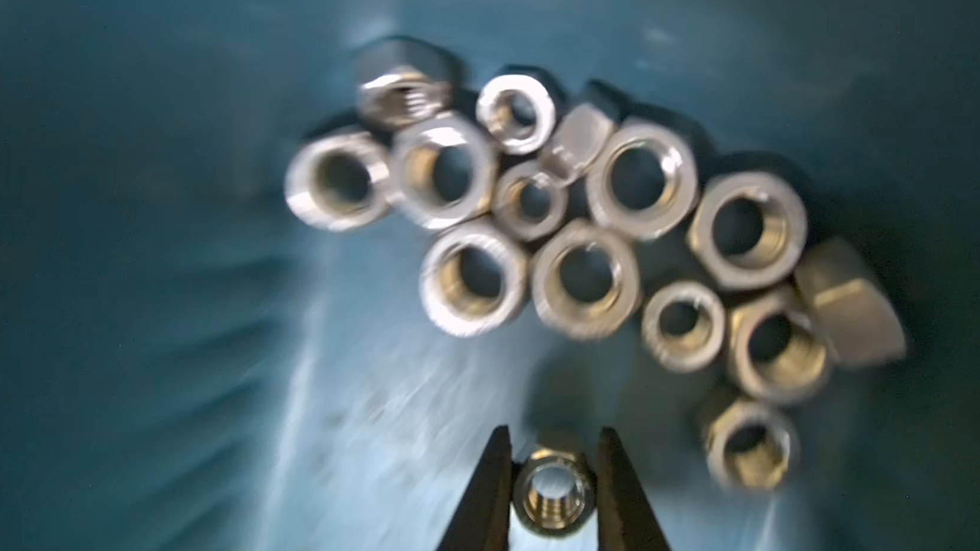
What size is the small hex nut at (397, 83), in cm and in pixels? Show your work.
Actual size ≈ 2.1 cm
Endpoints: (357, 86), (453, 81)
Size in pixels = √((453 - 357)² + (86 - 81)²) = 96 px
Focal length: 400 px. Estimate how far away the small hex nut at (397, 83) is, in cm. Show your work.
Distance = focal length × actual size / size in pixels = 400 × 2.1 / 96 = 8.8 cm
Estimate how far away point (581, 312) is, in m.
0.102
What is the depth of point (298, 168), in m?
0.097
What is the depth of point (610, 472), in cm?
7.8
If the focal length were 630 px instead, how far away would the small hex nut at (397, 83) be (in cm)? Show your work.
Distance = focal length × actual size / size in pixels = 630 × 2.1 / 96 = 13.8 cm
